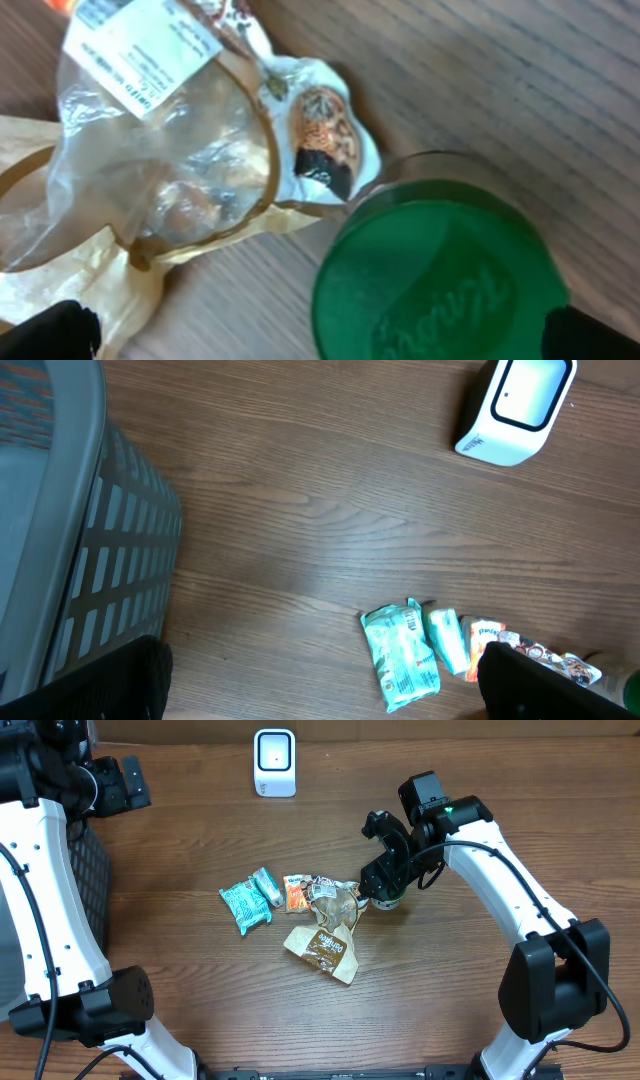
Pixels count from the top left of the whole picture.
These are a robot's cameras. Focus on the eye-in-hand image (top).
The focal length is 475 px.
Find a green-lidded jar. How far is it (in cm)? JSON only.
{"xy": [438, 296], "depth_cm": 11.7}
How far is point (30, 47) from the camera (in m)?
0.233
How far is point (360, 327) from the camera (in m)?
0.122
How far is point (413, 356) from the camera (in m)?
0.120
